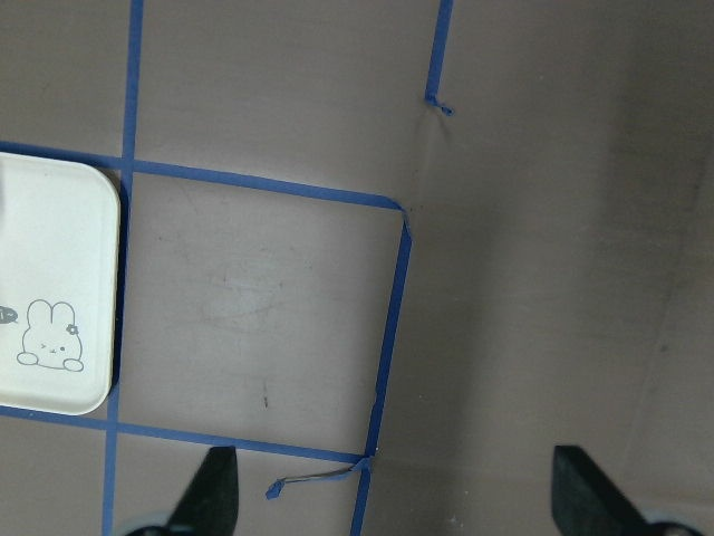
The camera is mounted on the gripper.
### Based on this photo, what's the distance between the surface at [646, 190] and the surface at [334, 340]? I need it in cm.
29.5 centimeters.

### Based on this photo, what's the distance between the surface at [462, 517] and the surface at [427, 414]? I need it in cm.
11.3 centimeters.

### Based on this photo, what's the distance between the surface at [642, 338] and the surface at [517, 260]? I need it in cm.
13.6 centimeters.

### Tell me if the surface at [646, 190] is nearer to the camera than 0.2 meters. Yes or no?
No.

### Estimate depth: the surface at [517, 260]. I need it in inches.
17.6 inches.

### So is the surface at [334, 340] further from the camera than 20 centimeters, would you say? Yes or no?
Yes.

